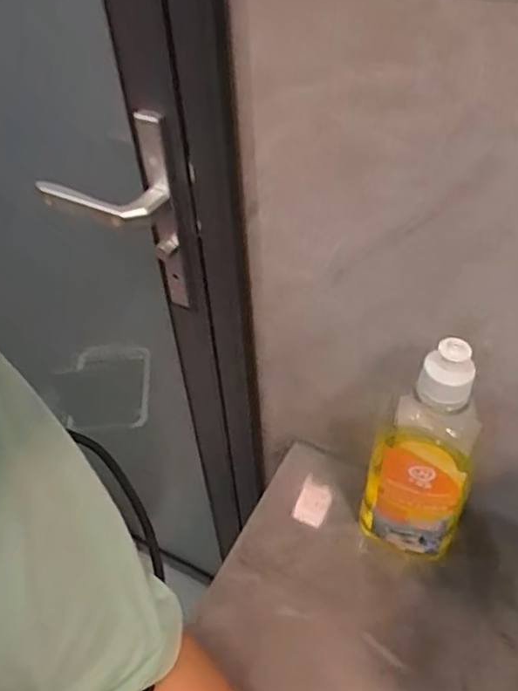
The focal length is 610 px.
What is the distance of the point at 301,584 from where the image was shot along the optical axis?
0.471m

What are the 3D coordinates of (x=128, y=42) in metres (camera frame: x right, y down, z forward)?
(-0.097, -0.226, 0.460)

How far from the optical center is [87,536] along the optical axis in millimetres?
269

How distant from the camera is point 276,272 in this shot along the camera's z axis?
44.9 cm

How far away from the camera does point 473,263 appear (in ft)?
1.165

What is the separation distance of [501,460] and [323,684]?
0.679ft

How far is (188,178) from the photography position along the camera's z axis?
521 millimetres

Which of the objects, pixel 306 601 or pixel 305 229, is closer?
pixel 305 229

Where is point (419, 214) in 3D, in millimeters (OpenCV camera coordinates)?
(89, -72, 338)

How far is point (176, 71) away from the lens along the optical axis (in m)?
0.457

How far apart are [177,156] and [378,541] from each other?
0.359 m

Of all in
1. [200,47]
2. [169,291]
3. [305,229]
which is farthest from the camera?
[169,291]

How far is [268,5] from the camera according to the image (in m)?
0.299

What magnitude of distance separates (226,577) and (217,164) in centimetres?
32.7

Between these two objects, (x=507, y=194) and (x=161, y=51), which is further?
(x=161, y=51)

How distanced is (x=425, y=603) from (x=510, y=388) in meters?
0.180

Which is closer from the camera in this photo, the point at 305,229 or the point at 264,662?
the point at 305,229

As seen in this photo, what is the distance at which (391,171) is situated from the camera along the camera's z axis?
32.8 cm

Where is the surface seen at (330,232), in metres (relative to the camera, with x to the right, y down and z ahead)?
(0.044, -0.069, 0.377)

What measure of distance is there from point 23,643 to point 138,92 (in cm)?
40.0

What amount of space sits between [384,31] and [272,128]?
0.283 feet

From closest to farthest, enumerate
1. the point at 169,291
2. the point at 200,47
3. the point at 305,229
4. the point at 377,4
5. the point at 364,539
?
the point at 377,4, the point at 305,229, the point at 200,47, the point at 364,539, the point at 169,291

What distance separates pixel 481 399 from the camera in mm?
420
